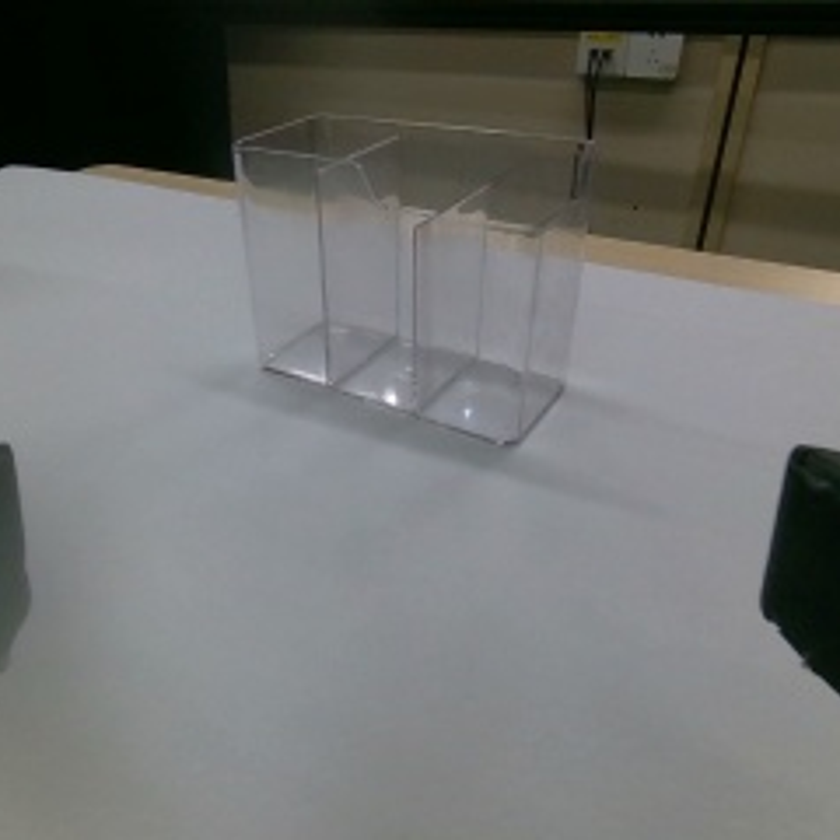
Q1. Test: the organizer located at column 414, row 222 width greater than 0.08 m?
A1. Yes.

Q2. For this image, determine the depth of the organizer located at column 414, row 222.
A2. 0.263 m.

